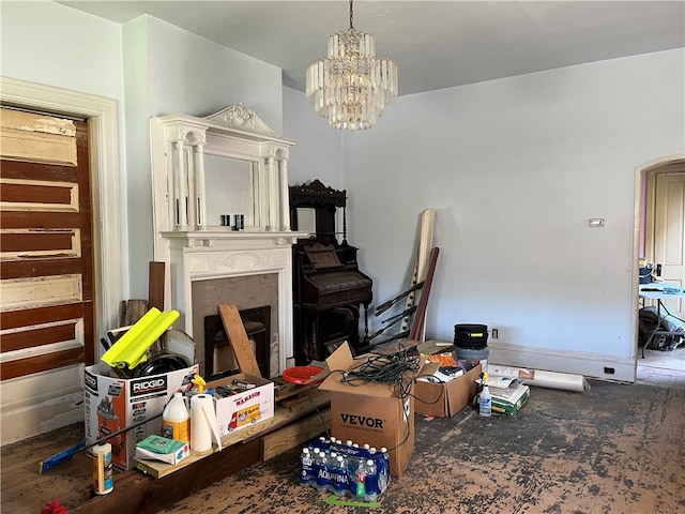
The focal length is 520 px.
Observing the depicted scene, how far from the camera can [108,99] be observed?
12.4 ft

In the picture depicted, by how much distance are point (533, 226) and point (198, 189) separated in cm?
325

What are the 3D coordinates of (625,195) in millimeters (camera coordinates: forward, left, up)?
(4695, -2580, 561)

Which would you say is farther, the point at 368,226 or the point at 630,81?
the point at 368,226

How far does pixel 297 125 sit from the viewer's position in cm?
562

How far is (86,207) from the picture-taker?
3.75 m

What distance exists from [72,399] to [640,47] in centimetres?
533

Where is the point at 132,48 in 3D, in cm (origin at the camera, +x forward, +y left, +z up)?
(379, 154, 153)

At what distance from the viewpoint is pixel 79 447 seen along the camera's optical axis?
121 inches

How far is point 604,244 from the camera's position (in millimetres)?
4801

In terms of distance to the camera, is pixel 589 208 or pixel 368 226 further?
pixel 368 226

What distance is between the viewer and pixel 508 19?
3809 mm

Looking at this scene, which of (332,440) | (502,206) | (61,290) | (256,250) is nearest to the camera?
(332,440)

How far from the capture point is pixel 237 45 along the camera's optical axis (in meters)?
4.29

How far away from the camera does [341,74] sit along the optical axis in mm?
2801

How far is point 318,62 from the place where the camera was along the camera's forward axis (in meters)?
2.84

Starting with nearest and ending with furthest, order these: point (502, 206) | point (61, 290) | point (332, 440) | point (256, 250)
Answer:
point (332, 440) < point (61, 290) < point (256, 250) < point (502, 206)

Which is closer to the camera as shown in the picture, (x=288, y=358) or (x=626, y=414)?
(x=626, y=414)

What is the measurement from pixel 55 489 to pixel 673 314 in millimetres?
7072

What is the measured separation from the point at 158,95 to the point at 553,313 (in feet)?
13.3

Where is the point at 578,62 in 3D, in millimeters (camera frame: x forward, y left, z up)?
(4781, -2190, 1803)

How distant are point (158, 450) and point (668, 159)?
4.60 metres

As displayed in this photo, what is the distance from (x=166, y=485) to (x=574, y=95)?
468cm
